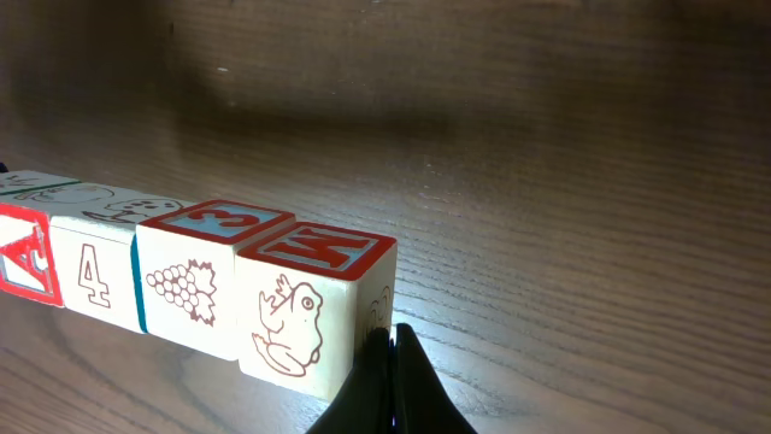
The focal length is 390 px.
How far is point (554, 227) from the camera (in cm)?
17.2
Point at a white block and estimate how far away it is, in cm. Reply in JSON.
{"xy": [317, 271], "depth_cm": 8.0}
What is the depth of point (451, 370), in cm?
18.9
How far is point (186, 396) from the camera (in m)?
0.224
